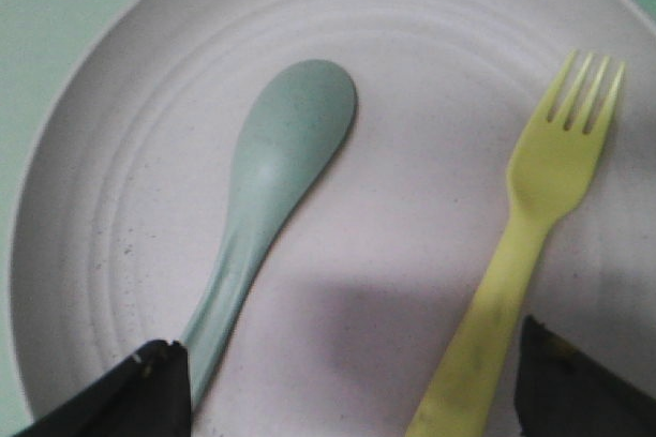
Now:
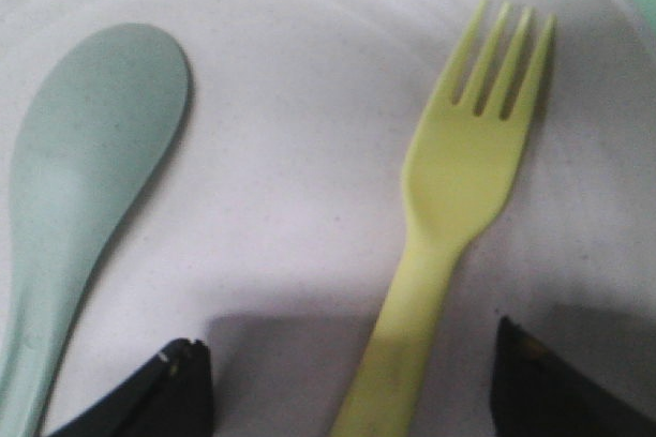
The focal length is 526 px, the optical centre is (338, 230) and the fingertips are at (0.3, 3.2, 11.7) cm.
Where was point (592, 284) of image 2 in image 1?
[650, 265]
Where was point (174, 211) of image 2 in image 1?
[337, 190]
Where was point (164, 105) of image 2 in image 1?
[340, 115]
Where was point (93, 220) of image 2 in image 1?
[289, 189]
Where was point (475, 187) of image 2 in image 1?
[563, 181]
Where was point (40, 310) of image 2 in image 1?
[242, 250]
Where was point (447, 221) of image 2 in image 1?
[541, 204]
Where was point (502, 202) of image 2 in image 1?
[582, 194]
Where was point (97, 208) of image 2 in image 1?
[292, 181]
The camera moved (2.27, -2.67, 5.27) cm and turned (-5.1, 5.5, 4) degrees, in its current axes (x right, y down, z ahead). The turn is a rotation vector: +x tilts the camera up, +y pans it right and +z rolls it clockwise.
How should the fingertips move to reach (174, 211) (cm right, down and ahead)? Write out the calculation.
Match in image 1: (337, 190)
Lens distortion: small
With the camera's turn undone = (337, 190) rotated by (5.1, -5.5, -4) degrees = (282, 144)
Parallax in x = 282 − 174 = 108 px
Pixels from centre = 282 − 338 = -56 px
Depth = (focal length × move right − pixels from centre × move ahead) / parallax = (526 × 2.27 − (-56) × 5.27) / 108 = (1194.02 − (-295.12)) / 108 = 1489.14 / 108 = 13.8 cm
Right of the camera = (x − centre x) × depth / focal length = (174 − 338) × 13.8 / 526 = -4.3 cm
Down from the camera = (y − centre y) × depth / focal length = (211 − 230) × 13.8 / 526 = -0.5 cm
Offset = (right, down, depth) − fingertips = (-4.3, -0.5, 13.8) − (0.3, 3.2, 11.7) = (-4.6, -3.7, 2.1) cm
Would the fingertips close on that exact spot? no
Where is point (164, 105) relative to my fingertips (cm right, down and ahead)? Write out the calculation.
Match in image 1: (340, 115)
Lens distortion: small
With the camera's turn undone = (340, 115) rotated by (5.1, -5.5, -4) degrees = (279, 66)
Parallax in x = 279 − 164 = 115 px
Pixels from centre = 279 − 338 = -59 px
Depth = (focal length × move right − pixels from centre × move ahead) / parallax = (526 × 2.27 − (-59) × 5.27) / 115 = (1194.02 − (-310.93)) / 115 = 1504.95 / 115 = 13.1 cm
Right of the camera = (x − centre x) × depth / focal length = (164 − 338) × 13.1 / 526 = -4.3 cm
Down from the camera = (y − centre y) × depth / focal length = (105 − 230) × 13.1 / 526 = -3.1 cm
Offset = (right, down, depth) − fingertips = (-4.3, -3.1, 13.1) − (0.3, 3.2, 11.7) = (-4.6, -6.3, 1.4) cm
Would the fingertips close on that exact spot? no
